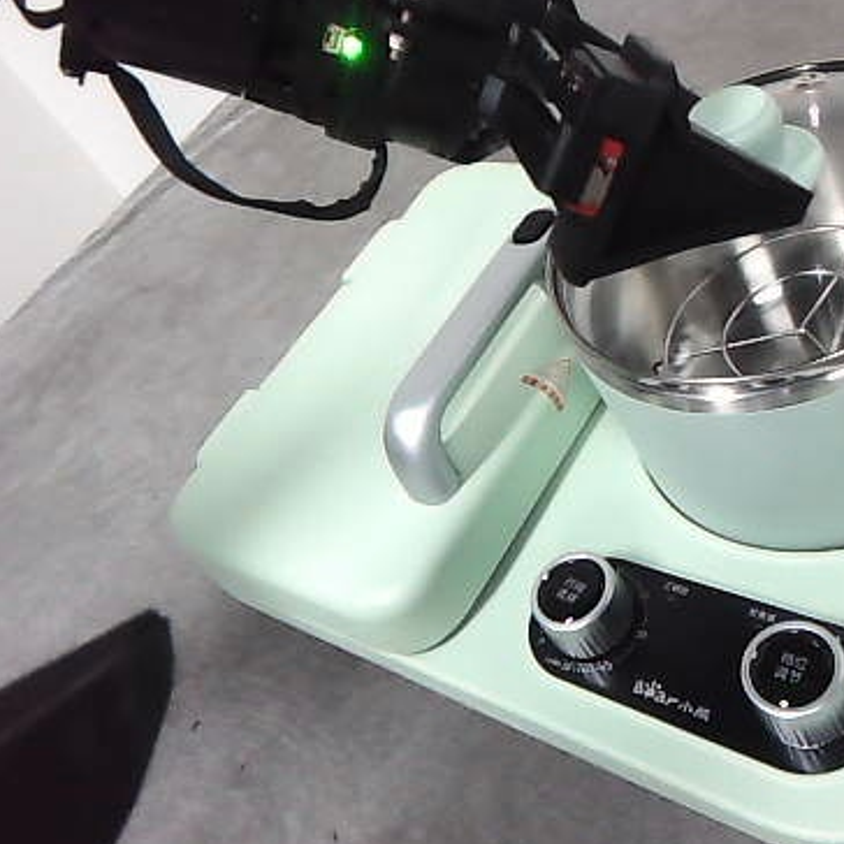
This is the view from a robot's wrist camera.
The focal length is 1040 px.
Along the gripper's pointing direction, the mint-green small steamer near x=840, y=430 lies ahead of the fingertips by 18.9 cm.
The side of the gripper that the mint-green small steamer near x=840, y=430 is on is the right.
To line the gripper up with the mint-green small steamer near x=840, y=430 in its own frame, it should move 8.6 cm right and 5.5 cm down.
